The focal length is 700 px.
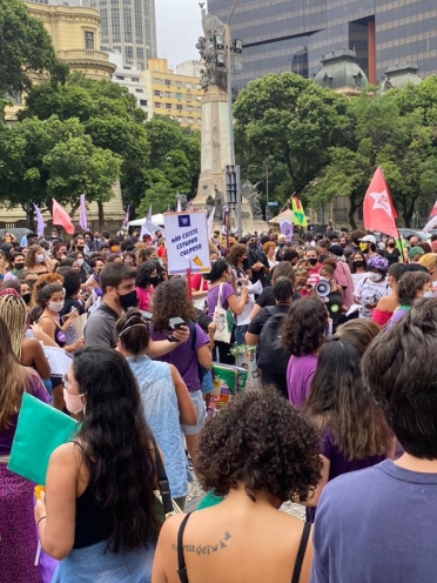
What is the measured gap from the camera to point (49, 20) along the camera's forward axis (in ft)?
232

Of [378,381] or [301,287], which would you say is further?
[301,287]

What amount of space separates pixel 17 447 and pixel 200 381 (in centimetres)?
275

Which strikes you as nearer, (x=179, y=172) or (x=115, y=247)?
(x=115, y=247)

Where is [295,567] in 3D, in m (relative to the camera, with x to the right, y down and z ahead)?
(0.20, 0.70, 1.76)

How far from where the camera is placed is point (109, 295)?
5382 mm

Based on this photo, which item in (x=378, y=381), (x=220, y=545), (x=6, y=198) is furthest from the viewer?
(x=6, y=198)

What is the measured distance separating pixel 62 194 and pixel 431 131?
23.2m

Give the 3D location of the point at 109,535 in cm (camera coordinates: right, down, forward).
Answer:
(-38, 86, 246)

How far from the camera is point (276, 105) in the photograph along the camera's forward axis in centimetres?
4855

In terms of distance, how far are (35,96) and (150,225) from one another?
32186 mm

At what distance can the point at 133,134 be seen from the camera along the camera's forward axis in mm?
50367

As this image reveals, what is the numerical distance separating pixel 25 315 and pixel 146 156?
5024 centimetres

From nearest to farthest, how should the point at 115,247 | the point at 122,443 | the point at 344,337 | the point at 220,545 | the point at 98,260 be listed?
the point at 220,545, the point at 122,443, the point at 344,337, the point at 98,260, the point at 115,247

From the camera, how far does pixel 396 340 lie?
1.47 meters

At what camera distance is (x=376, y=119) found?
44.1 m

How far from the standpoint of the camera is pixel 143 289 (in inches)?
289

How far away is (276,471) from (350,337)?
5.85 feet

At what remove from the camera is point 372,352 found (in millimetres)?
1506

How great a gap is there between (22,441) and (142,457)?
576 mm

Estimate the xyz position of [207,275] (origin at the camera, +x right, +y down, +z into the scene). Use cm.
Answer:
(-14, -20, 899)

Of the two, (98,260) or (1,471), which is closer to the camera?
(1,471)

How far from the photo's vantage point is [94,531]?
2.46 meters
